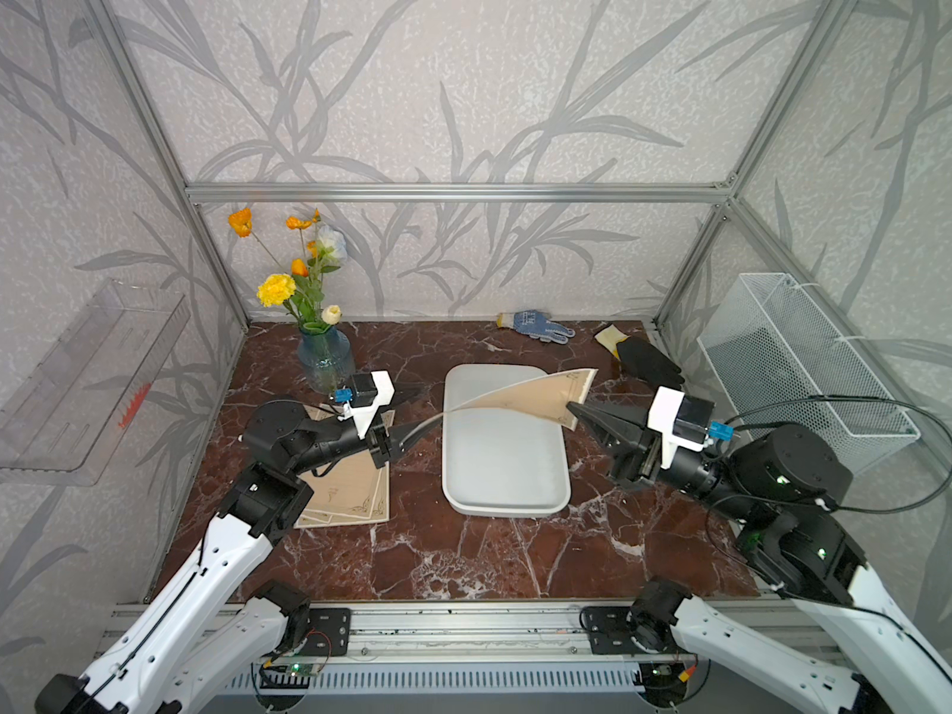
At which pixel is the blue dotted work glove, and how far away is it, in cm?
(534, 323), 120.6 cm
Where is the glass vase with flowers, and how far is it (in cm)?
(326, 361), 99.4 cm
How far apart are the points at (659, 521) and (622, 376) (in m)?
0.367
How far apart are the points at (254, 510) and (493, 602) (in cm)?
50.8
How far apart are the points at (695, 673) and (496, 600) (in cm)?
33.0
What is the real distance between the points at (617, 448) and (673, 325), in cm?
91.4
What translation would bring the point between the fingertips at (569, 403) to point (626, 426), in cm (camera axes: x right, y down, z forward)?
4.6, 2.0, -3.9
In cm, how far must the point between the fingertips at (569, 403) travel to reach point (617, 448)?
6.8
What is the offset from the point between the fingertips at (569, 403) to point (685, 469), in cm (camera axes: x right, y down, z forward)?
10.0, 6.1, -4.9
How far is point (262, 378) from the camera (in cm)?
111.2
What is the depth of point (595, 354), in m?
1.165
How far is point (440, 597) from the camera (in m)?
0.788
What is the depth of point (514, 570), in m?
0.820
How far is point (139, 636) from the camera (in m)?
0.413
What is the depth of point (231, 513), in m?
0.494
